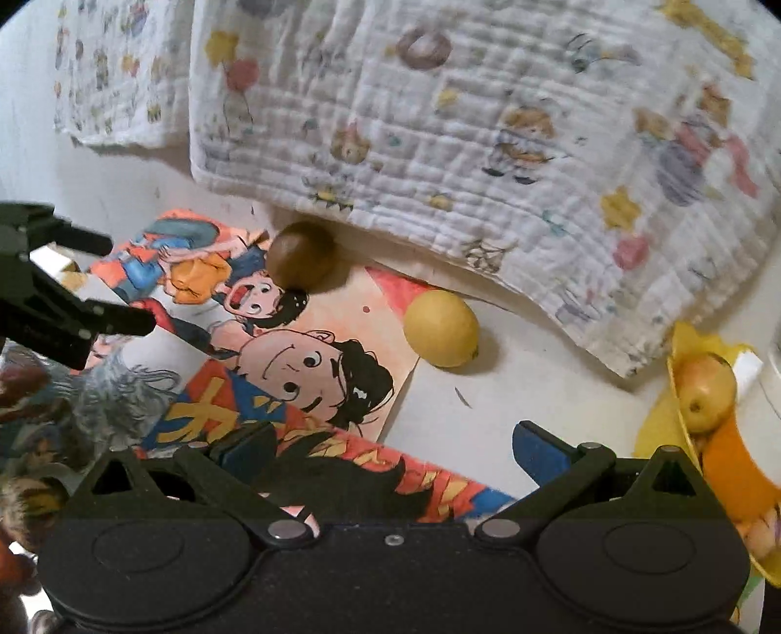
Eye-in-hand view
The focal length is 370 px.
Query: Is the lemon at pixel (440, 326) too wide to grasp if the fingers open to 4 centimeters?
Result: yes
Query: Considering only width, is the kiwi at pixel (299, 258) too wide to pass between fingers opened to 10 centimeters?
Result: no
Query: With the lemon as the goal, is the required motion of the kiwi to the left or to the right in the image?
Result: right
